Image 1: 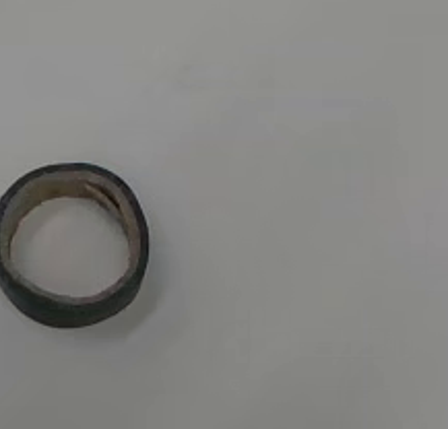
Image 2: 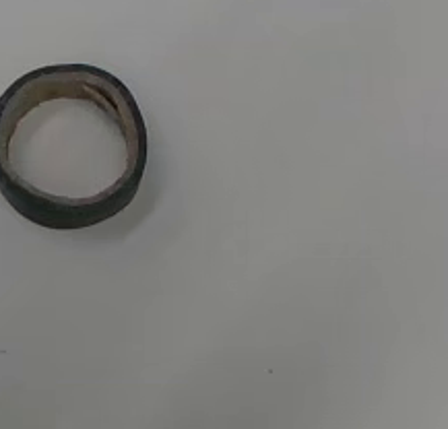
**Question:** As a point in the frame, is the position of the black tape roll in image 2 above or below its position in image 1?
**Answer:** Above.

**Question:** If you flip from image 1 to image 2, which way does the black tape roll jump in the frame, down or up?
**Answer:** Up.

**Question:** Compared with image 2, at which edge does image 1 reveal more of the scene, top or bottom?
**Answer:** Top.

